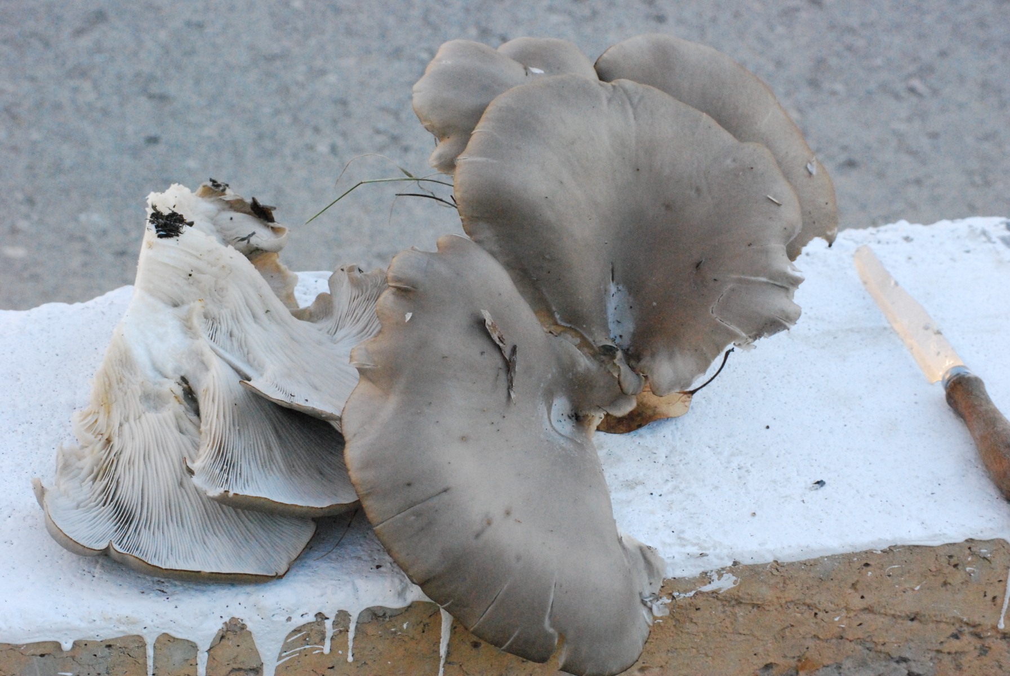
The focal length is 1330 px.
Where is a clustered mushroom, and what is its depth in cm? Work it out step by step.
Pixel: (211, 405)
Edges: (172, 575), (257, 202)
Apparent size = √((257 − 172)² + (575 − 202)²) = 383 px
Real size ≈ 19.8 cm
Distance = focal length × real size ÷ apparent size = 1330 × 19.8 ÷ 383 = 68.8 cm
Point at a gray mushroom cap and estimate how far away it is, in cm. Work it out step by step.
Pixel: (633, 221)
Edges: (479, 124), (791, 321)
Apparent size = √((791 − 479)² + (321 − 124)²) = 369 px
Real size ≈ 19.1 cm
Distance = focal length × real size ÷ apparent size = 1330 × 19.1 ÷ 369 = 68.8 cm
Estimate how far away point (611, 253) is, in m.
0.699
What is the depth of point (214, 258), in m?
0.716
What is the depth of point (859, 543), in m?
0.745
